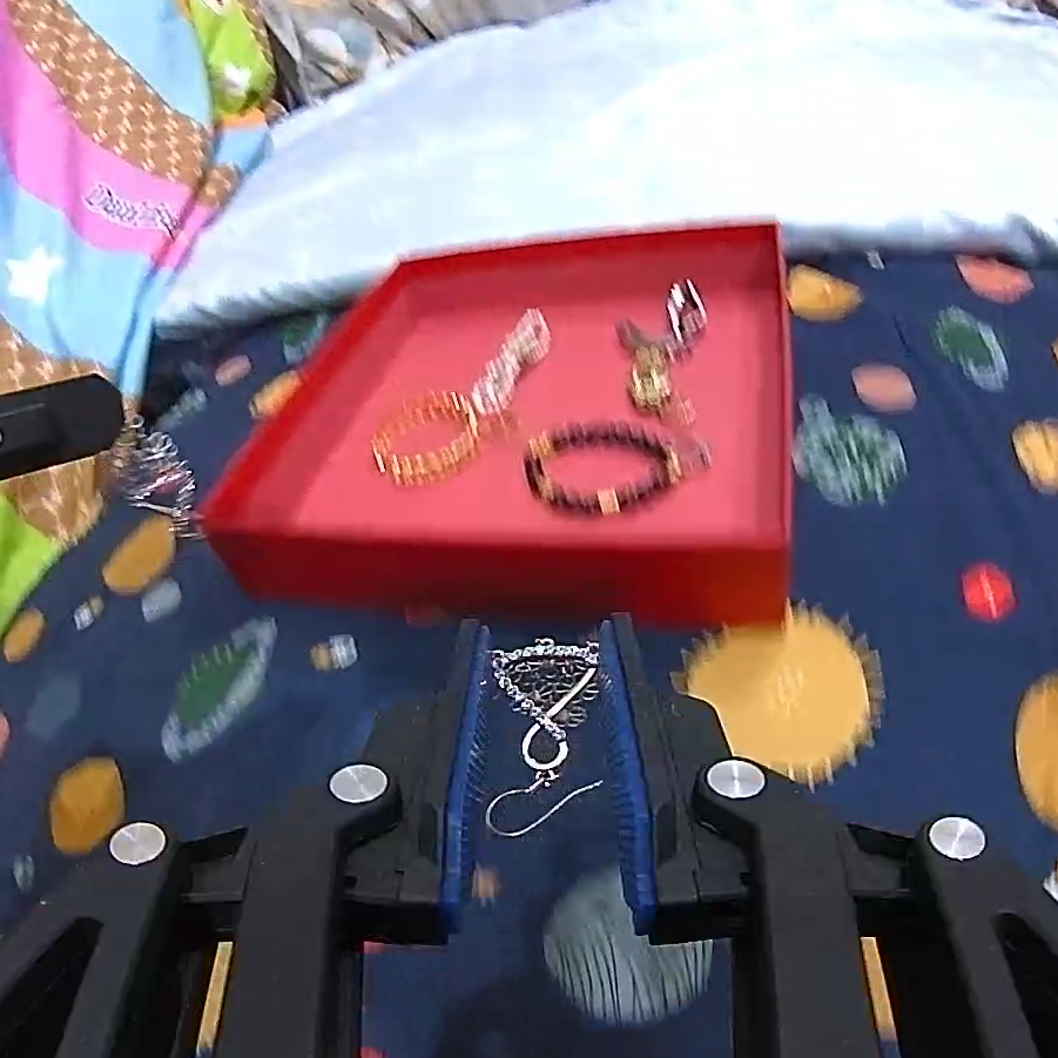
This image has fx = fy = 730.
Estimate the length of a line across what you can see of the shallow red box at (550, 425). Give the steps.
Actual span ≈ 25.4 cm
Edges: (260, 425), (789, 425)
Span in pixels = 789 - 260 = 529 px
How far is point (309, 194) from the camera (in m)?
0.642
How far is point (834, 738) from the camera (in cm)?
20.9
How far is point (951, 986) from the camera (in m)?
0.047
